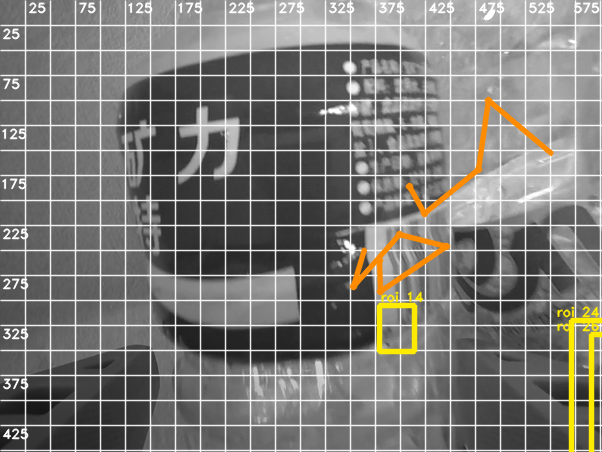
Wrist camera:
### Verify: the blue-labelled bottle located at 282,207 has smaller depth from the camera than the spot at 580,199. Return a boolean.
true

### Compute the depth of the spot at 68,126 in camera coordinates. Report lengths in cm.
It's roughly 10 centimeters from the lens.

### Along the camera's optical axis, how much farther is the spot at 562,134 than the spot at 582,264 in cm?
Roughly 4 centimeters farther from the camera.

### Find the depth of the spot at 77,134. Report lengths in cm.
Looks like 10 centimeters.

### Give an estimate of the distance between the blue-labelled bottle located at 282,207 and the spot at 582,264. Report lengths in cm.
I get 6 centimeters.

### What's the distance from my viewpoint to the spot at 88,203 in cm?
11 centimeters or so.

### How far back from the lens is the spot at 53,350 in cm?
Depth: 11 centimeters.

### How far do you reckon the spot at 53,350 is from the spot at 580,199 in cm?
Roughly 15 centimeters in a straight line.

